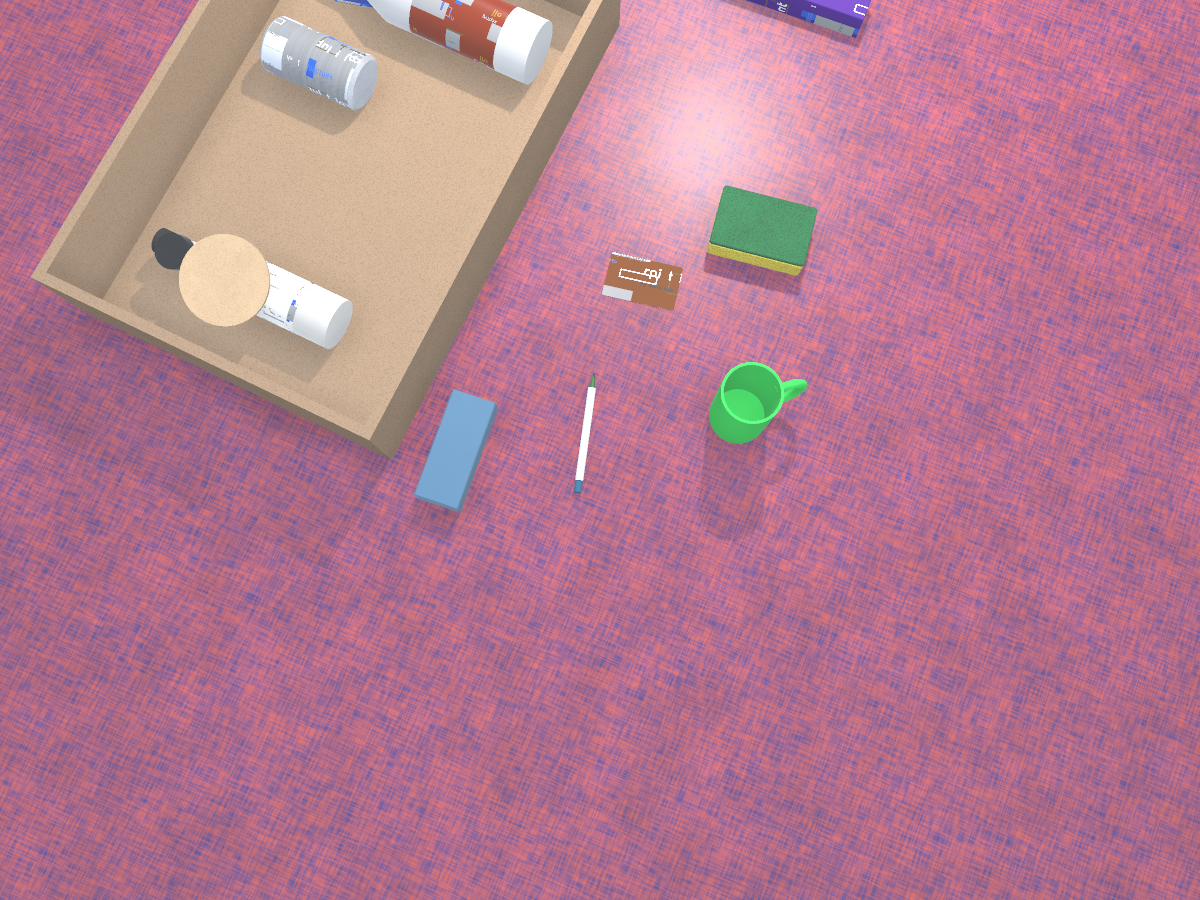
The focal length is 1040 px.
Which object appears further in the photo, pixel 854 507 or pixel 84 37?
pixel 84 37

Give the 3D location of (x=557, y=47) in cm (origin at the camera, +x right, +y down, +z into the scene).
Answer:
(-5.2, -49.0, 127.0)

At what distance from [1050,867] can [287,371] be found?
3.267 ft

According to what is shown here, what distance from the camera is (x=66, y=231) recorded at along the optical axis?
43.33 inches

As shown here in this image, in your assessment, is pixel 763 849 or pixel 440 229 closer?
pixel 763 849

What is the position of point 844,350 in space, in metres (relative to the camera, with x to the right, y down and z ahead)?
(0.283, -0.115, 1.208)

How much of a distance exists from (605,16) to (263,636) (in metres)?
0.798

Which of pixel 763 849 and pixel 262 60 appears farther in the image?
pixel 262 60

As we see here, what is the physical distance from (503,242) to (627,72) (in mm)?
266

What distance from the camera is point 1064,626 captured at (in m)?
1.153

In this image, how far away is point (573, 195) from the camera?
1.239m

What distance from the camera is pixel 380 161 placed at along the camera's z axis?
1.242 metres

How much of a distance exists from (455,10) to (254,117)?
0.275m

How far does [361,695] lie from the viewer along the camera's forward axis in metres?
1.135

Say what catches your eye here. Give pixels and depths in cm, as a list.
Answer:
- mug (749, 401): 119.2 cm
- coaster (224, 280): 114.7 cm

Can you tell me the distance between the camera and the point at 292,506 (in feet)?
3.842

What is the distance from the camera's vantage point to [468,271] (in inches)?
44.54

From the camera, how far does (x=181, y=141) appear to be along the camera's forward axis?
47.90 inches
